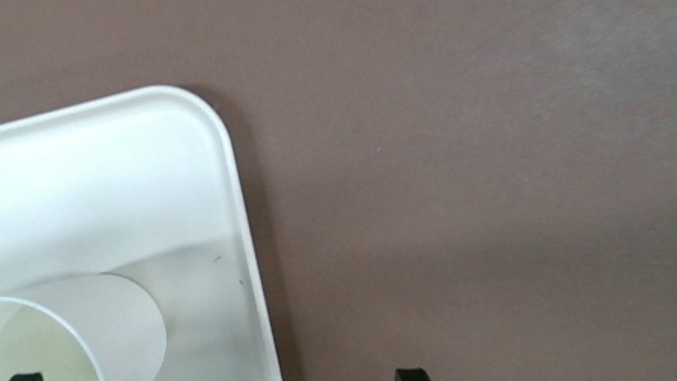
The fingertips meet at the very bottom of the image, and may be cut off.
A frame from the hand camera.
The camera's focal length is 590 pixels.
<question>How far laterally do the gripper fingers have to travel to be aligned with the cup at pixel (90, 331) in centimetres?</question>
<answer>About 4.5cm to the left, I think.</answer>
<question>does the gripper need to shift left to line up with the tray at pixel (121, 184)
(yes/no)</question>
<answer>yes</answer>
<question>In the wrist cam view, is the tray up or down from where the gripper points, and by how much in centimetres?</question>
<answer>Just 3.8cm up.</answer>
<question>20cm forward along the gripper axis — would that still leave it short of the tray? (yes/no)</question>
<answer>no</answer>
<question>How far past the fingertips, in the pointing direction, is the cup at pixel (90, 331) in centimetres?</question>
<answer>Approximately 3.5cm.</answer>
